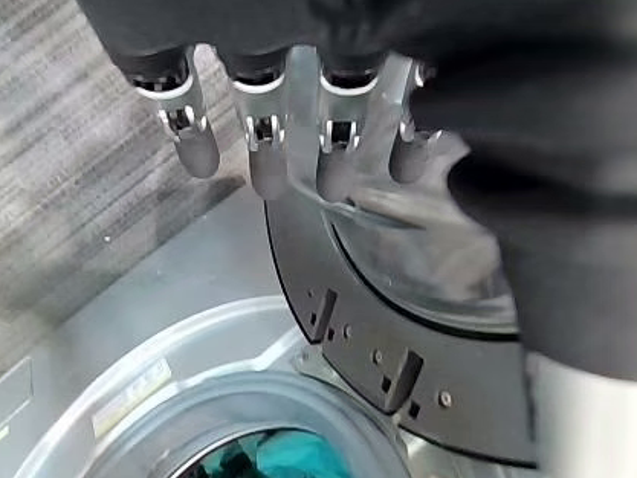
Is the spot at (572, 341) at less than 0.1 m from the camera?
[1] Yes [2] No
[1]
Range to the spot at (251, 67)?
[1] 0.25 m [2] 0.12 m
[2]
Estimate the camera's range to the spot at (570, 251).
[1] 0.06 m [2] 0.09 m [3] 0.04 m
[1]
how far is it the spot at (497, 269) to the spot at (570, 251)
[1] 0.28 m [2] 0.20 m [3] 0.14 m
[2]
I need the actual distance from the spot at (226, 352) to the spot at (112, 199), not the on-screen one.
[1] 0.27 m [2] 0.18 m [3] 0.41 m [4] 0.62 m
[1]
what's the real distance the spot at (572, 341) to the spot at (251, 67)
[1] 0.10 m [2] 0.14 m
[1]
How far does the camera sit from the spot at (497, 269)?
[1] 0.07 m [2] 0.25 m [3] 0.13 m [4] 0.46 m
[2]
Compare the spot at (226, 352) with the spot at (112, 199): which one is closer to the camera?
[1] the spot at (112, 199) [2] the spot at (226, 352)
[2]
